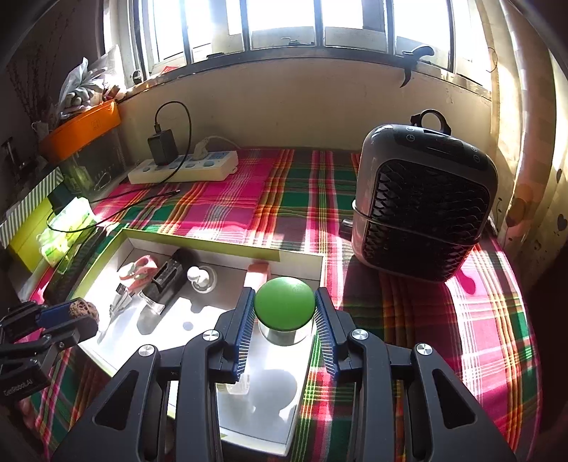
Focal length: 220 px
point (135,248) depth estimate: 24 cm
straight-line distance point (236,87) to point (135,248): 35 cm
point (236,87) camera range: 36 cm
